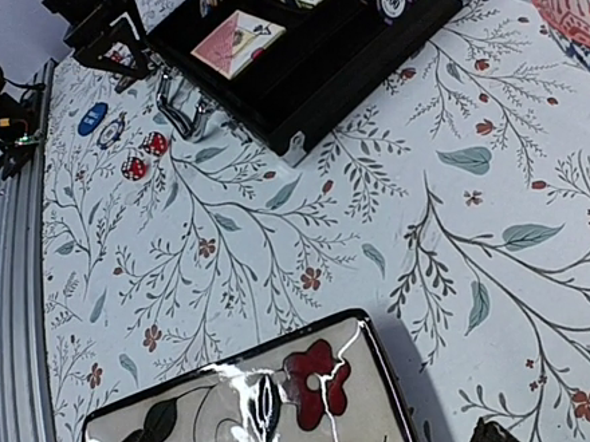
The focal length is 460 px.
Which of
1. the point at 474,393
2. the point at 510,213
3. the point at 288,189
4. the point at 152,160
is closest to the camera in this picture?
the point at 474,393

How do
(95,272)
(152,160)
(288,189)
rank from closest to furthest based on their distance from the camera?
(288,189) < (95,272) < (152,160)

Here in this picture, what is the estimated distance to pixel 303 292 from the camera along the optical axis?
10.25 inches

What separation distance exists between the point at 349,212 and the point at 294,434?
0.132m

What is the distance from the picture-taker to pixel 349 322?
219 mm

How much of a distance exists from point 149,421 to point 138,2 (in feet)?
2.159

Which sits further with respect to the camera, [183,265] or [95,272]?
[95,272]

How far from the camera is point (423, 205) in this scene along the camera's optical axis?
25.0 centimetres

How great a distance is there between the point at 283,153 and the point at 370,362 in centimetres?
15.0

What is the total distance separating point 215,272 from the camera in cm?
29.9

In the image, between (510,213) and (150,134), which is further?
(150,134)

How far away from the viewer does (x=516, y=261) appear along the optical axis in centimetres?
20.9

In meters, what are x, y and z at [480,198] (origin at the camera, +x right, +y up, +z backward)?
(0.101, 0.012, -0.235)

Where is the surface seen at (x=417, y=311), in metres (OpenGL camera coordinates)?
(0.062, -0.046, -0.223)

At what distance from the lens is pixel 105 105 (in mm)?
508

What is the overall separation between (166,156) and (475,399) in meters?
0.315

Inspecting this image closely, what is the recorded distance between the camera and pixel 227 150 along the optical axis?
0.354m

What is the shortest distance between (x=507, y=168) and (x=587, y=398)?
0.131 metres

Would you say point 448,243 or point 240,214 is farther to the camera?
point 240,214

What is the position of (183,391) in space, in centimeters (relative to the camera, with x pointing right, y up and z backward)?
(-6.4, -9.7, -24.4)

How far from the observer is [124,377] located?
29.3 cm

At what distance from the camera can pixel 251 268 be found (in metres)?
0.286

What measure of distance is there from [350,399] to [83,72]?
2.026 ft
